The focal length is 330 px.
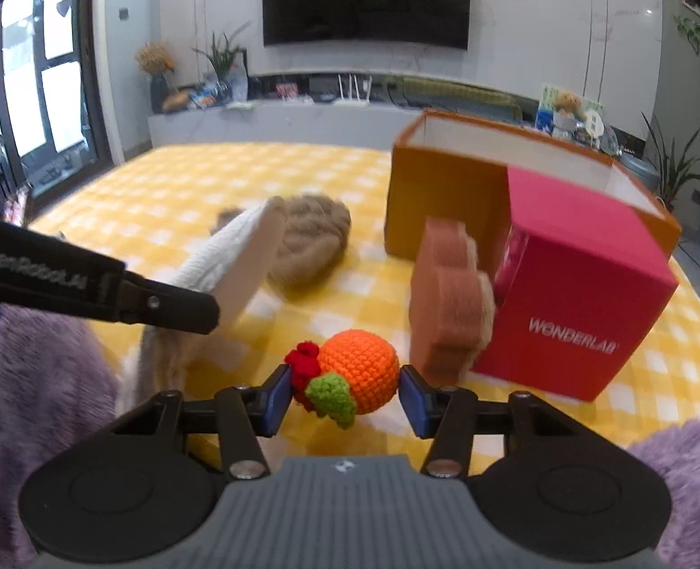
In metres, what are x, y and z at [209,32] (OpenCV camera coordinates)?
(-1.015, -1.834, 1.755)

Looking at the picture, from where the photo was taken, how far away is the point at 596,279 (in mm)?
149

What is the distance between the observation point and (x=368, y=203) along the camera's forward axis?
1.403 feet

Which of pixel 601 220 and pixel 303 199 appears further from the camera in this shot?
pixel 303 199

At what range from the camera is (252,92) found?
2011mm

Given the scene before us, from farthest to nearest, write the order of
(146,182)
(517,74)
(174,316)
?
(517,74) > (146,182) > (174,316)

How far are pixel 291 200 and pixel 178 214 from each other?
0.21 meters

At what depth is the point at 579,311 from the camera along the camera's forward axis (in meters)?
0.16

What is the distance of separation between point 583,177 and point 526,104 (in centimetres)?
156.1

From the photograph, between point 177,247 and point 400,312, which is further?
point 177,247

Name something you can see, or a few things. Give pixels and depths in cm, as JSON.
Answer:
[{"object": "crochet orange", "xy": [352, 376], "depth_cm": 13.1}, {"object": "red box", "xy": [576, 296], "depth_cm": 16.0}]

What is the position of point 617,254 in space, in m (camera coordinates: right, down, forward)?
(0.148, -0.018, 0.142)

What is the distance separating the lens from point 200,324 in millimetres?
128

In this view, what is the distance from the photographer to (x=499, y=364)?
212mm

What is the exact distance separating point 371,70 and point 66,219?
1.81m

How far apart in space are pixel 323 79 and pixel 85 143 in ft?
7.03

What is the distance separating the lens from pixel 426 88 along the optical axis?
5.479 feet

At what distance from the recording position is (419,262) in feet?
0.84
